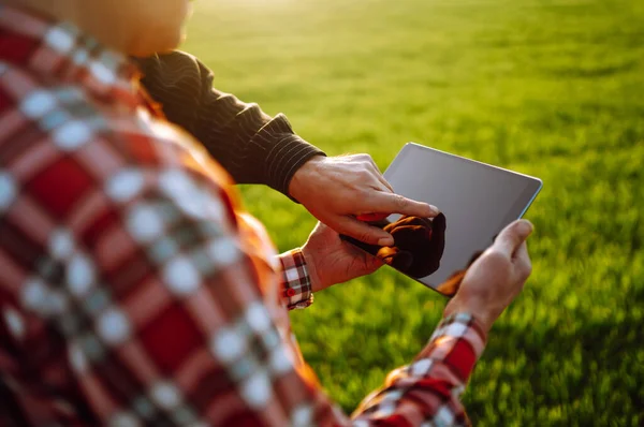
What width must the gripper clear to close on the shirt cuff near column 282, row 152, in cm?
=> 10.0
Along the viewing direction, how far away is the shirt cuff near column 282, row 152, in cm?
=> 120.9
